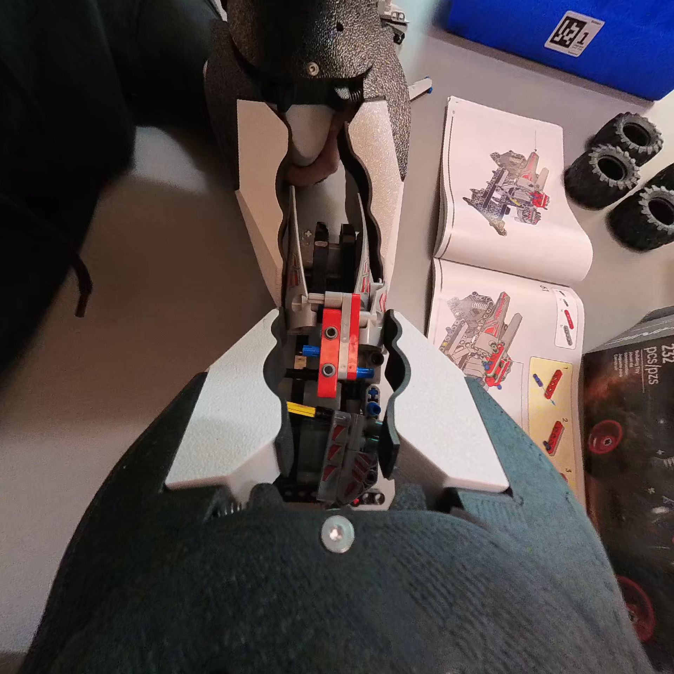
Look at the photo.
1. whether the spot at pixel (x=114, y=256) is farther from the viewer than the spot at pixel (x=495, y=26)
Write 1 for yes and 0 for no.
0
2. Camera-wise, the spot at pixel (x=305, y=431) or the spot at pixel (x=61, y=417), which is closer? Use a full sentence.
Of the spot at pixel (x=305, y=431) and the spot at pixel (x=61, y=417), the camera is closer to the spot at pixel (x=305, y=431).
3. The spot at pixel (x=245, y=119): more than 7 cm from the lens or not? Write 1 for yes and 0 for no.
1
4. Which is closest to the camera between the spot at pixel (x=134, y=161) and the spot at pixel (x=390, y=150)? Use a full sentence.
Measured from the camera, the closer of the spot at pixel (x=134, y=161) and the spot at pixel (x=390, y=150) is the spot at pixel (x=390, y=150).
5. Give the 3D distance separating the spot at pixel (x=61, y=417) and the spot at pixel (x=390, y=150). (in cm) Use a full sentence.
The estimated distance from the spot at pixel (x=390, y=150) to the spot at pixel (x=61, y=417) is 26 cm.
